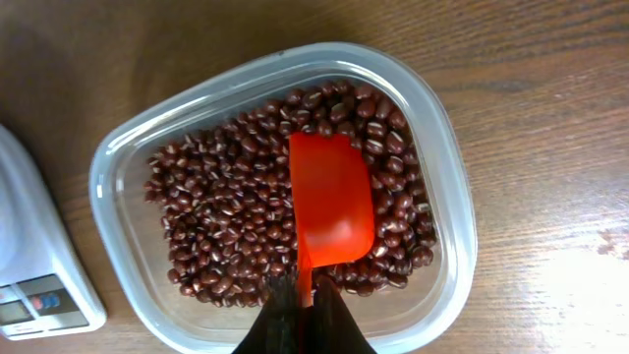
**How far away from the viewer does the scoop located at <329, 210> sit? A rough figure will do. Reply in plain English.**
Along the camera's viewing axis, the scoop located at <329, 210> is 5 inches out.

**Does point <54, 107> appear closer to the camera than the beans located at <227, 216> in this picture?**
No.

**Please tell me the depth of point <196, 274> as seen from the camera. A rough figure will do. Reply in plain English.**
The camera sees point <196, 274> at a depth of 7 inches.

**At what distance from the camera does point <74, 80> appear? A rough figure will do. Reply in plain English.**
Point <74, 80> is at a depth of 10 inches.

**Which of these is closer to the viewer: point <328, 191> or point <219, 216>? Reply in plain English.**
Of point <328, 191> and point <219, 216>, nearest the camera position is point <328, 191>.

